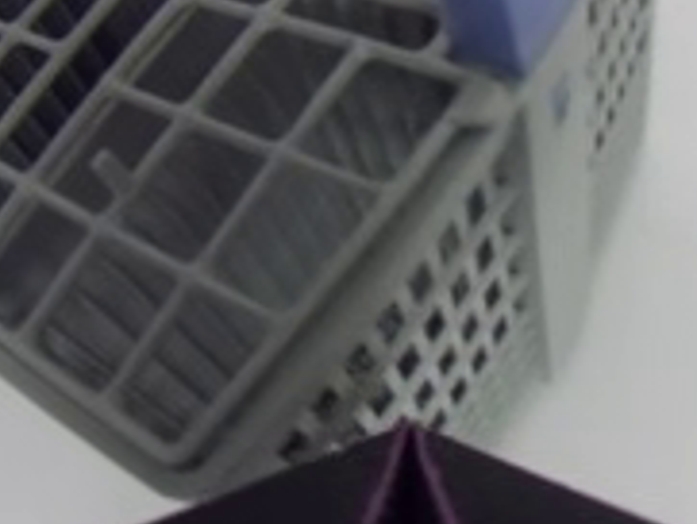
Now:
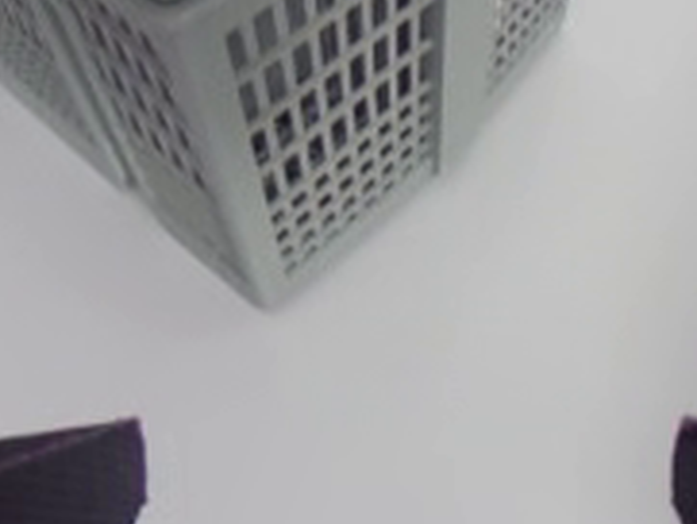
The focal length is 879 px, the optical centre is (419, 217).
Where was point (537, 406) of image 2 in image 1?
out of view
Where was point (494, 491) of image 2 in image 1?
out of view
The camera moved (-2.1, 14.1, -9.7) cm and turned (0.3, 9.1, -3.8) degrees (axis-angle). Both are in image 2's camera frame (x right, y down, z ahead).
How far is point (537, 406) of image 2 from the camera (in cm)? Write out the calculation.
In image 1: out of view, so can't triangulate
Estimated depth ≈ 22.1 cm
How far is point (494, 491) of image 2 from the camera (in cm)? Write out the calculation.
In image 1: out of view, so can't triangulate
Estimated depth ≈ 21.0 cm
